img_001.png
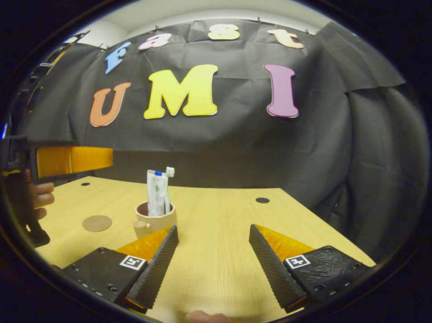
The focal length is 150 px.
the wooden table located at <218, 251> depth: 0.24 m
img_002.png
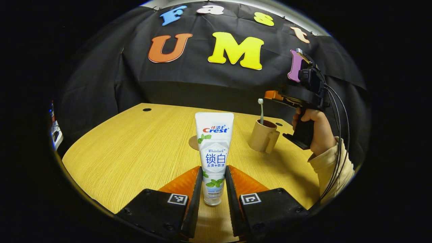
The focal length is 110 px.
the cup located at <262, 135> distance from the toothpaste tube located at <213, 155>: 0.23 m
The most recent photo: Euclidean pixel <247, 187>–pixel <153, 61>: 0.80 m
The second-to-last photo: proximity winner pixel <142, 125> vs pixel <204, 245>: pixel <204, 245>
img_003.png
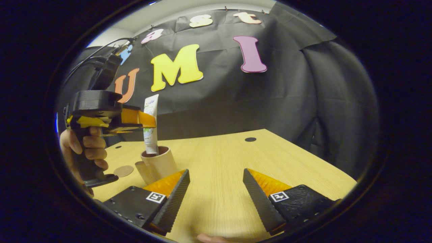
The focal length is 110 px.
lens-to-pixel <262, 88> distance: 0.53 m
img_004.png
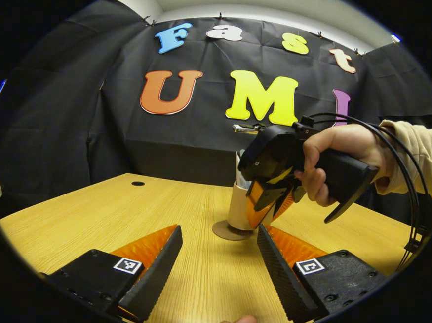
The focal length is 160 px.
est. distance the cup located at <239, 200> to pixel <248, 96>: 0.58 m
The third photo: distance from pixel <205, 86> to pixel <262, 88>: 0.31 m
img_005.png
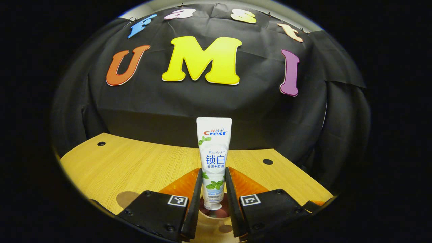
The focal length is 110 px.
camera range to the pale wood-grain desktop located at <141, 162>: 0.31 m
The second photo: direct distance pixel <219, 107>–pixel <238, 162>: 0.48 m
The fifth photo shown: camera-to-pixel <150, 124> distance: 0.44 m
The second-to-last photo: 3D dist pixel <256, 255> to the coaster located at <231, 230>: 0.09 m
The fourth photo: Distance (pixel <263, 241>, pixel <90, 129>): 0.83 m
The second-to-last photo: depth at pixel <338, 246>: 0.21 m
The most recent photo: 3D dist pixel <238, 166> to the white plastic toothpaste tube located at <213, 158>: 0.32 m
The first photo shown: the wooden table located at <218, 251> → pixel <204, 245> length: 0.04 m
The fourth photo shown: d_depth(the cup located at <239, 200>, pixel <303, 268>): 0.22 m
